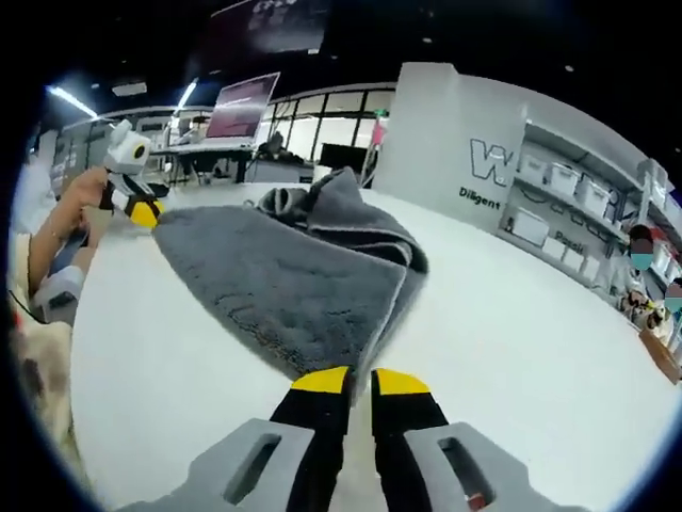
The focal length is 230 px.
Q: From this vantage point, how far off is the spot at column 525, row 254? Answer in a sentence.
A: The distance from the camera to the spot at column 525, row 254 is 28.9 in.
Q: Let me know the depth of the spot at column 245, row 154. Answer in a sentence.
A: The spot at column 245, row 154 is at a depth of 22.9 in.
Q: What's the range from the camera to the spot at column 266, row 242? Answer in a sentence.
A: Measured from the camera, the spot at column 266, row 242 is 9.6 in away.
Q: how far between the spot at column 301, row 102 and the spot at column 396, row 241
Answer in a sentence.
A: The distance of the spot at column 301, row 102 from the spot at column 396, row 241 is about 209.8 in.
